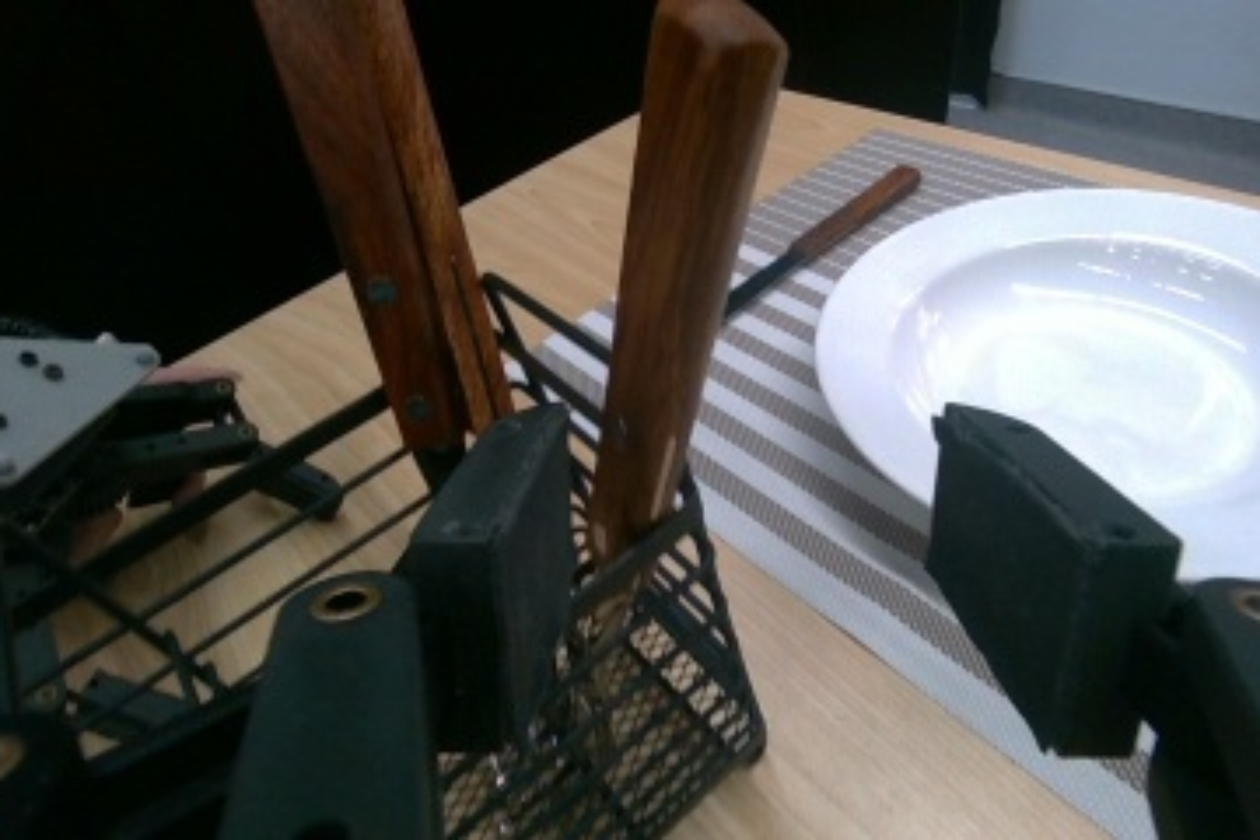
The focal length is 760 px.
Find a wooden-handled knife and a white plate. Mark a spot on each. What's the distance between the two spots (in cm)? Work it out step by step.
Wooden-handled knife: pixel (341, 43), depth ≈ 13.8 cm
White plate: pixel (1181, 330), depth ≈ 30.9 cm
Offset in the image plane ≈ 26.7 cm
Depth offset = 30.9 - 13.8 = 17.1 cm
Straight-line distance = √(offset in the image plane² + depth offset²) = √(26.7² + 17.1²) = 31.7 cm
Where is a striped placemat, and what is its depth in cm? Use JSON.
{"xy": [806, 509], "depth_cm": 28.9}
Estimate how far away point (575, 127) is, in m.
1.357
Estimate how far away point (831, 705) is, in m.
0.234
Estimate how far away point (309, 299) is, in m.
0.480
